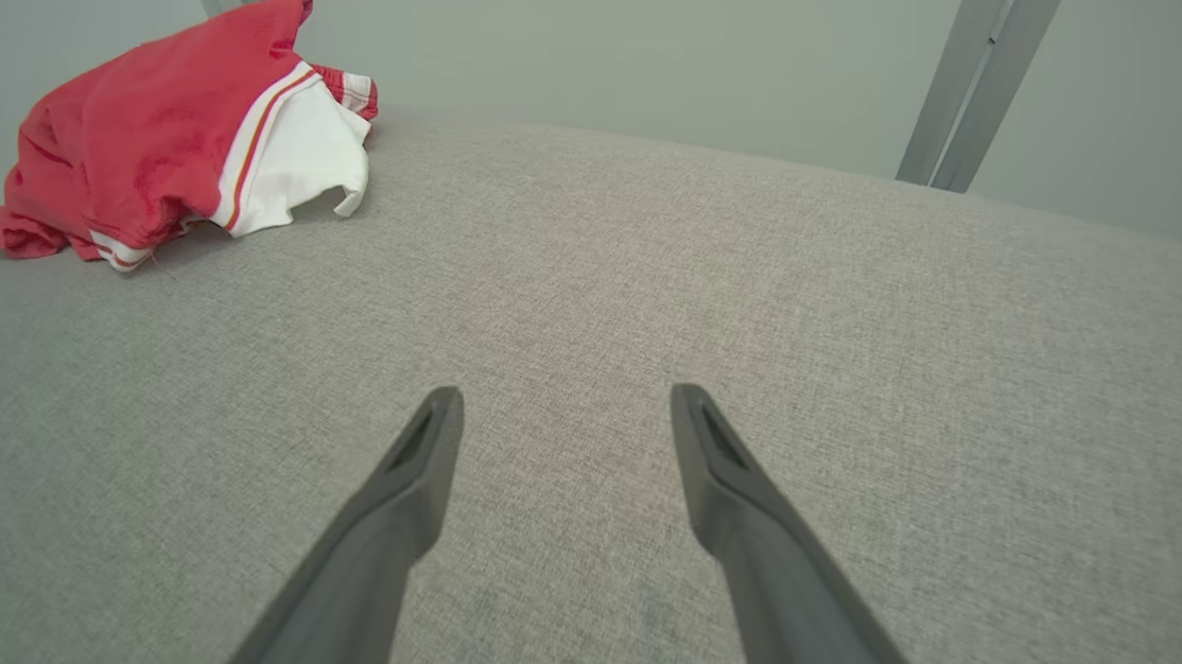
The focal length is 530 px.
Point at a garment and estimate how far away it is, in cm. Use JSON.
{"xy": [205, 130], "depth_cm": 32.4}
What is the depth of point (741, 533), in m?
0.076
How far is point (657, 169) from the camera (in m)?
0.345
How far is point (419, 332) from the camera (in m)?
0.235
